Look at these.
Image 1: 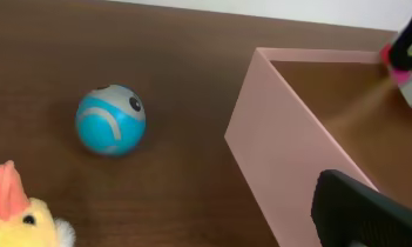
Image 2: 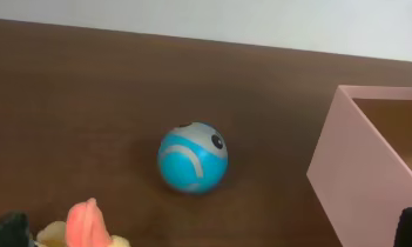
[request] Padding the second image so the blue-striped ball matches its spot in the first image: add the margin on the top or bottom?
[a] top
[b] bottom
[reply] b
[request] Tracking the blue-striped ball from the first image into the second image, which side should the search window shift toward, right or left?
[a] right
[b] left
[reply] a
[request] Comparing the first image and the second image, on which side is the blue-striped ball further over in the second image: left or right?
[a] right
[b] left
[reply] a
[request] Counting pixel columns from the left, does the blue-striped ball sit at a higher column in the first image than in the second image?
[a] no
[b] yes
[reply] a
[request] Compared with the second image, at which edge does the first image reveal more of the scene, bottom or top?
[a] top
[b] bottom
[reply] b
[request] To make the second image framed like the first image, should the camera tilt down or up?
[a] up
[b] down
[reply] b
